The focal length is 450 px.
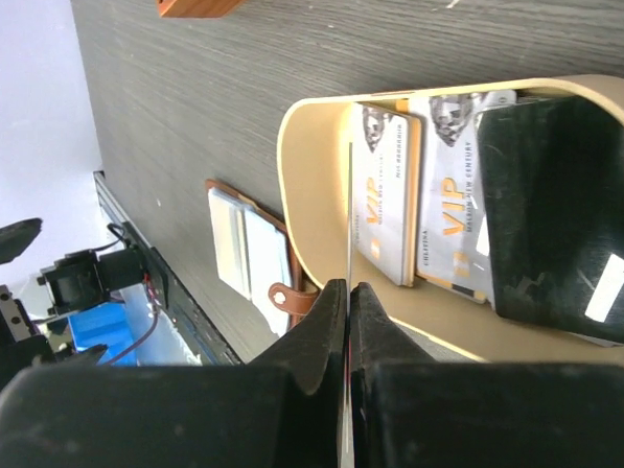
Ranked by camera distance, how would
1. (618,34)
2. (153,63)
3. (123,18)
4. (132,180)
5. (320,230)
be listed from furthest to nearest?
(132,180)
(123,18)
(153,63)
(320,230)
(618,34)

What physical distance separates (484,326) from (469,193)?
55 mm

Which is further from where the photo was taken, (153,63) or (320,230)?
(153,63)

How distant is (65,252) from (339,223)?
92.4 centimetres

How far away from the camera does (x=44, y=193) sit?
37.10 inches

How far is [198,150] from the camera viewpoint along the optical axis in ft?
1.543

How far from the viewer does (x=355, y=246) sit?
261 mm

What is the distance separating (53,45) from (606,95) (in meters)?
0.946

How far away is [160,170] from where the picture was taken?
595 millimetres

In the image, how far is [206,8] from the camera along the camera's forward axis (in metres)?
0.327

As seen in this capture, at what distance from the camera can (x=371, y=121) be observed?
22.2cm

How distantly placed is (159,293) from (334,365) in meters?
0.712

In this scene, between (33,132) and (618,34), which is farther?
(33,132)

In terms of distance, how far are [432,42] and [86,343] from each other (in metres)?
1.057

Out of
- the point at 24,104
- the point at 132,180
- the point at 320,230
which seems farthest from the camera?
the point at 24,104

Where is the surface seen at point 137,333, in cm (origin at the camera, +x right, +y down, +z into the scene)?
(-38.7, 22.4, 105.2)

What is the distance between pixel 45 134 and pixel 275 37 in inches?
29.95

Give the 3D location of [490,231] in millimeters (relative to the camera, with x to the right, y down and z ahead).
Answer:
(72, -1, 175)

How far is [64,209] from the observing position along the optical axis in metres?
0.976

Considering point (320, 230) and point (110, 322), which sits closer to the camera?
point (320, 230)

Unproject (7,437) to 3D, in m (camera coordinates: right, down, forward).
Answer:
(-0.021, 0.014, 0.033)

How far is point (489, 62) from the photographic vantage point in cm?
17.7

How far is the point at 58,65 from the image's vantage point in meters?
0.854
